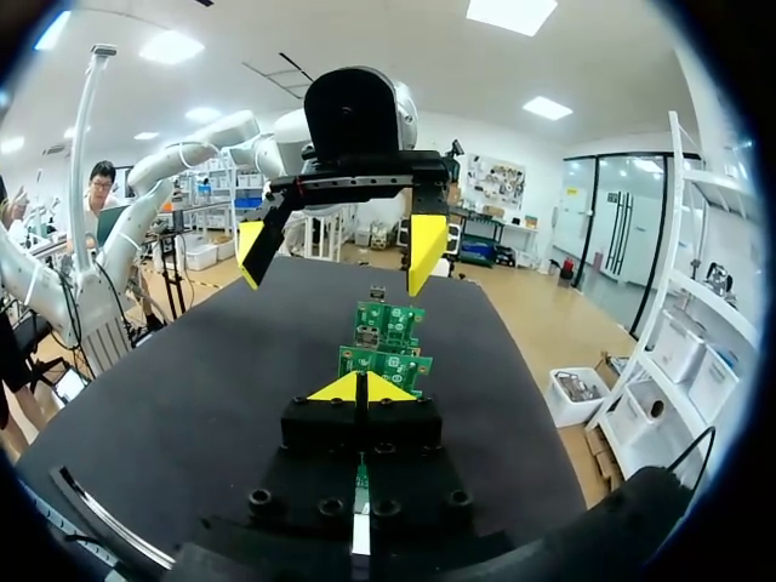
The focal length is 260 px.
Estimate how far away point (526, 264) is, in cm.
400.3
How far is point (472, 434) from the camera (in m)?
0.256
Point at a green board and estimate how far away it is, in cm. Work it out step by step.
Pixel: (400, 369)
Edge pixels: (340, 364), (418, 375)
Size in pixels = sqrt((418 - 340)**2 + (375 - 364)**2) = 79 px
Actual size ~ 5.7 cm
Depth = focal length * actual size / size in pixels = 260 * 5.7 / 79 = 18.8 cm
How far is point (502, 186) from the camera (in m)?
3.912
